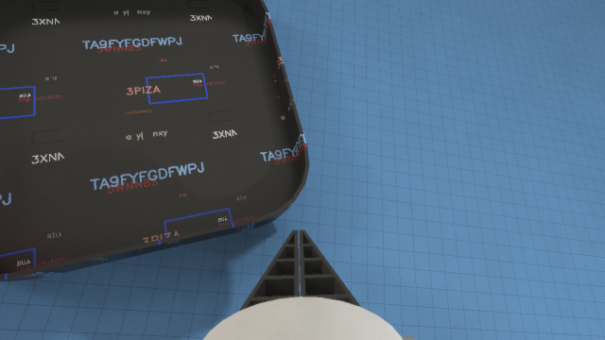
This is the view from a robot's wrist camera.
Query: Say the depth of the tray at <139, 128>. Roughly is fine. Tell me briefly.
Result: About 20 cm.
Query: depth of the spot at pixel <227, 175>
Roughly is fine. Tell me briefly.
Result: Approximately 21 cm.
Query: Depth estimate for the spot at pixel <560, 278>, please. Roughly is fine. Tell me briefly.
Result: I'd estimate 24 cm.
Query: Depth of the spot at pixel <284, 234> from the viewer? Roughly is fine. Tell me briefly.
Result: Its depth is about 20 cm.
